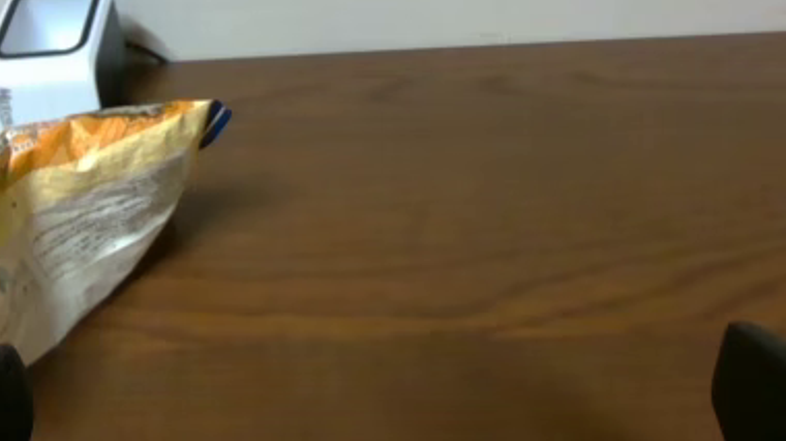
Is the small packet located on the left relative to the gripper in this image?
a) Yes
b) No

a) Yes

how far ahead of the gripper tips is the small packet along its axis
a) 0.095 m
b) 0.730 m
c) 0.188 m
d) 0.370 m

c) 0.188 m

